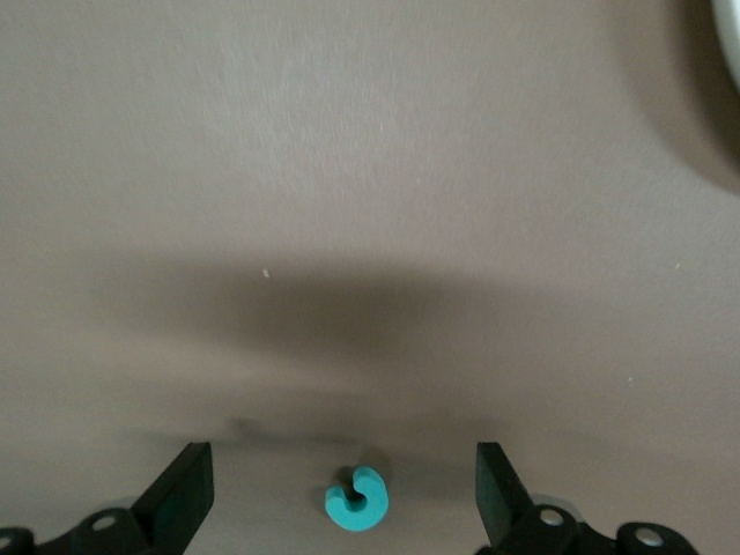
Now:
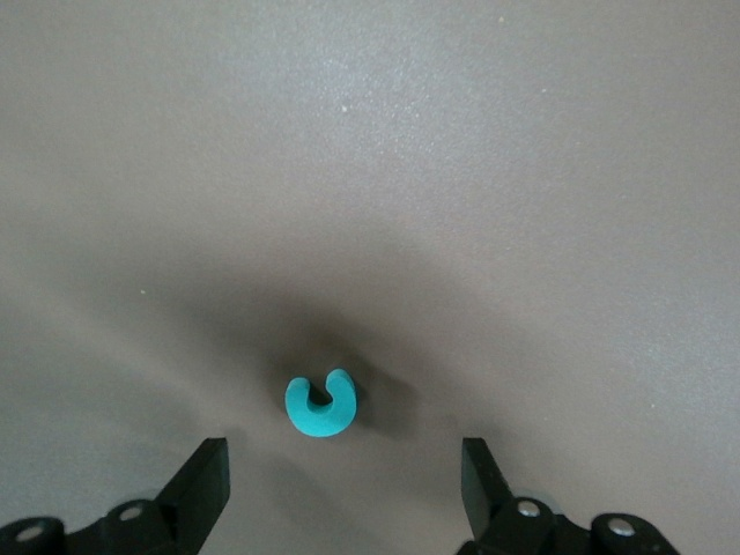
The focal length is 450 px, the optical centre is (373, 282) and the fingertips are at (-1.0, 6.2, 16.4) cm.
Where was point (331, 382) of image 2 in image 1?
[358, 483]
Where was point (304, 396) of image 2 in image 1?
[341, 502]
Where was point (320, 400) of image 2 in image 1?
[356, 497]
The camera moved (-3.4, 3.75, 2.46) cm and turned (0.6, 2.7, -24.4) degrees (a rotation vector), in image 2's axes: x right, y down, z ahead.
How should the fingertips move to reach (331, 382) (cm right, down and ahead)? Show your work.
Match in image 1: (358, 483)
Lens distortion: small
Without the rotation = (358, 483) rotated by (-0.6, -2.7, 24.4) degrees = (253, 461)
Shift in y = 461 - 382 = 79 px
Pixels from centre = 461 - 282 = 179 px
Depth = (focal length * move down - pixels from centre * move ahead) / shift = (450 * 3.75 - 179 * 2.46) / 79 = (1687.5 - 440.34) / 79 = 1247.16 / 79 = 15.8 cm
Right of the camera = (x - centre x) * depth / focal length = (331 - 373) * 15.8 / 450 = -1.5 cm
Down from the camera = (y - centre y) * depth / focal length = (382 - 282) * 15.8 / 450 = 3.5 cm
From the fingertips = (right, down, depth) - fingertips = (-1.5, 3.5, 15.8) - (-1.0, 6.2, 16.4) = (-0.5, -2.7, -0.6) cm
If I closed now, would that point be between the fingertips? no
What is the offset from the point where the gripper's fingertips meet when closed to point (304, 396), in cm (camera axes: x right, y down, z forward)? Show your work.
Match in image 1: (341, 502)
Lens distortion: small
Without the rotation = (341, 502) rotated by (-0.6, -2.7, 24.4) degrees = (230, 472)
Shift in y = 472 - 396 = 76 px
Pixels from centre = 472 - 282 = 190 px
Depth = (focal length * move down - pixels from centre * move ahead) / shift = (450 * 3.75 - 190 * 2.46) / 76 = (1687.5 - 467.4) / 76 = 1220.1 / 76 = 16.1 cm
Right of the camera = (x - centre x) * depth / focal length = (304 - 373) * 16.1 / 450 = -2.5 cm
Down from the camera = (y - centre y) * depth / focal length = (396 - 282) * 16.1 / 450 = 4.1 cm
From the fingertips = (right, down, depth) - fingertips = (-2.5, 4.1, 16.1) - (-1.0, 6.2, 16.4) = (-1.5, -2.1, -0.3) cm
If I closed now, would that point be between the fingertips? no
